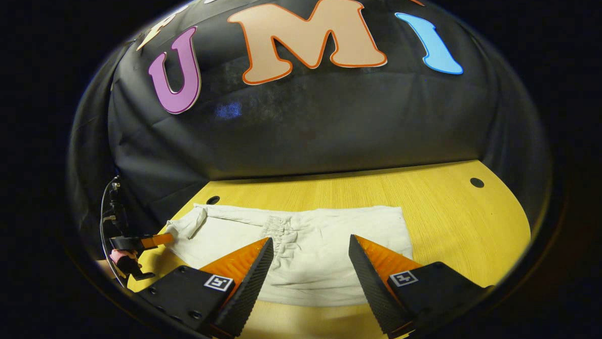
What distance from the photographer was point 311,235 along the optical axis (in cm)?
29.6

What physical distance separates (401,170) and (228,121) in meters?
0.56

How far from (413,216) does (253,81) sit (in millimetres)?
535

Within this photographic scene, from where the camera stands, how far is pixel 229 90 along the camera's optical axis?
0.36 meters

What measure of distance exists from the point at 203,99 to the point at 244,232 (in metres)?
0.43

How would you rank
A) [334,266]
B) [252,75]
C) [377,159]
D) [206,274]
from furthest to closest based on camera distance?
[377,159] > [252,75] > [334,266] > [206,274]

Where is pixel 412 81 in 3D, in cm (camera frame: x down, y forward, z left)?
(-26.2, 28.6, -28.6)

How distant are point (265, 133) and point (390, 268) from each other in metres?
0.44

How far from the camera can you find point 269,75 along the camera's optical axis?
1.098 ft

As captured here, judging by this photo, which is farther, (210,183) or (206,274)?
(210,183)

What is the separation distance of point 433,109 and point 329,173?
1.323 ft

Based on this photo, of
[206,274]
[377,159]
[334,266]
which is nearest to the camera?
[206,274]

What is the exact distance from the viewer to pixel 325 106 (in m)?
0.37

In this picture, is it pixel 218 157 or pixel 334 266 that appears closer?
pixel 334 266

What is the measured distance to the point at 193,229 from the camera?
34.7 cm

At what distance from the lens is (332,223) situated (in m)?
0.31

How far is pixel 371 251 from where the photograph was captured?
0.357ft

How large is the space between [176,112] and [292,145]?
1.394 ft

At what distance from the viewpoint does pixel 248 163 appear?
51.2cm

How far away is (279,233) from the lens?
0.30 meters

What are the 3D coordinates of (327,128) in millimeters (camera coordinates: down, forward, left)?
(-120, 407, -69)

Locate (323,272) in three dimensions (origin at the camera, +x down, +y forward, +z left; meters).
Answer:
(0.190, 0.212, -0.034)

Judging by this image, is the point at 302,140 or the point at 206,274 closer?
the point at 206,274
